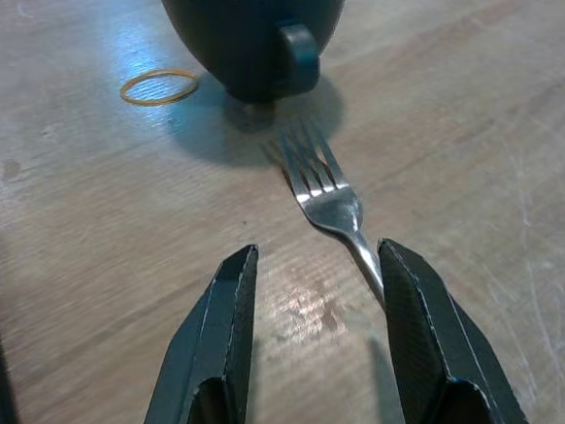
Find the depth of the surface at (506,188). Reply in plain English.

The distance between the lens and the surface at (506,188) is 0.173 m.

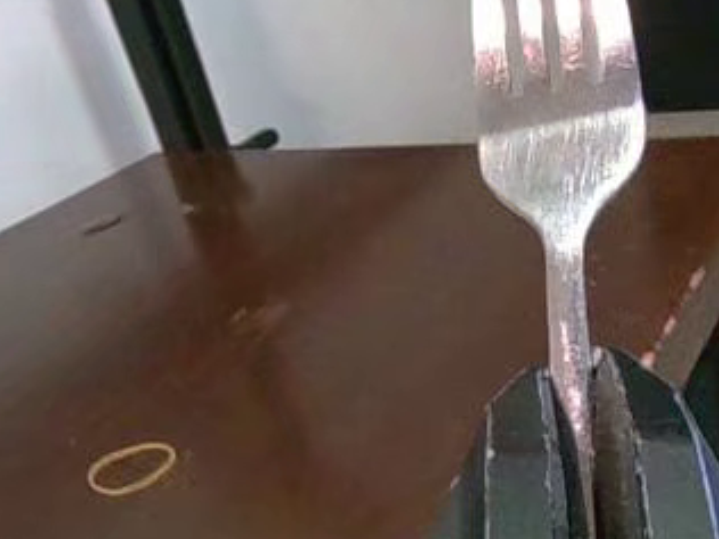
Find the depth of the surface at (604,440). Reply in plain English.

The distance between the lens and the surface at (604,440) is 0.087 m.

